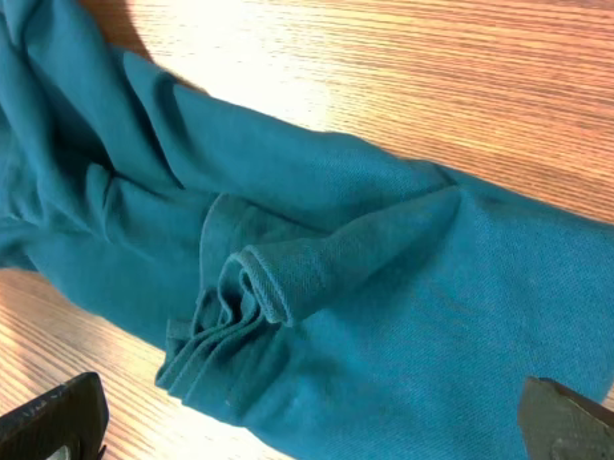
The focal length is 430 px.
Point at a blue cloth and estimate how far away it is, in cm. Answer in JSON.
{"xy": [513, 297], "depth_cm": 20.2}
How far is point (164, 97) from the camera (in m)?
0.264
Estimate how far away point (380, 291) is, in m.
0.221
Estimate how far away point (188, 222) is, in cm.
26.3
